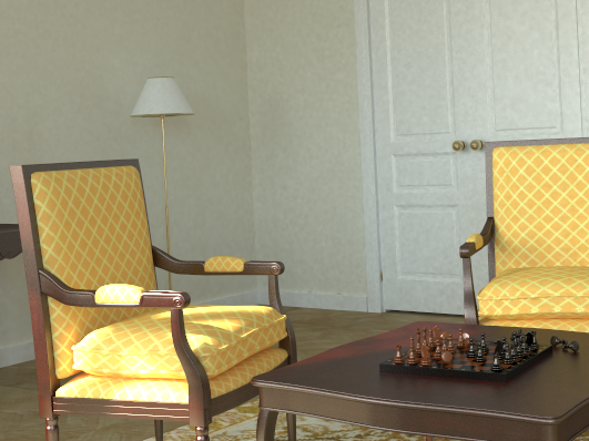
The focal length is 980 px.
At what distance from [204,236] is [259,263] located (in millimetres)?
3167

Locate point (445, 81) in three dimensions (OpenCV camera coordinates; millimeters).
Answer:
(931, -858, 5989)

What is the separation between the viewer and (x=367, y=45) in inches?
248

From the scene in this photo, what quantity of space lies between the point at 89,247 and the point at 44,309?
0.27m

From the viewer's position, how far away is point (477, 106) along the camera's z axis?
5.87 meters

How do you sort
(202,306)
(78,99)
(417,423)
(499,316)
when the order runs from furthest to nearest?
1. (78,99)
2. (499,316)
3. (202,306)
4. (417,423)

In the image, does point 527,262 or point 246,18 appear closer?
point 527,262

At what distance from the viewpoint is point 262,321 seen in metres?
3.26

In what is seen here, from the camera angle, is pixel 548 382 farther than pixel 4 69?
No

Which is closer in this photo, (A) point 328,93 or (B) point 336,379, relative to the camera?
(B) point 336,379

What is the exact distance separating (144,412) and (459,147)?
3.37 metres

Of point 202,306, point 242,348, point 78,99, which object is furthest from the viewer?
point 78,99

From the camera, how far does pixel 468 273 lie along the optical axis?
146 inches

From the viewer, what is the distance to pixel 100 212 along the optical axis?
3.36 m

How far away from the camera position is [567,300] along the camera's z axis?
3.53 meters

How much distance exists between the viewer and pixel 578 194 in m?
3.99

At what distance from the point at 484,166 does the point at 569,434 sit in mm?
3777

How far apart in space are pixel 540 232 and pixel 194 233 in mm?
3037

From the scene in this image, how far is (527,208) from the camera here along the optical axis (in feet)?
13.3

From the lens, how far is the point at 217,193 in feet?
22.1

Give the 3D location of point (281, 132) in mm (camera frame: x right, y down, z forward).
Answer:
(-92, -612, 6820)

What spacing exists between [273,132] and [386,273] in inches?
51.2

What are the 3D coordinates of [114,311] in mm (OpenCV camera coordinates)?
(-597, 302, 3372)
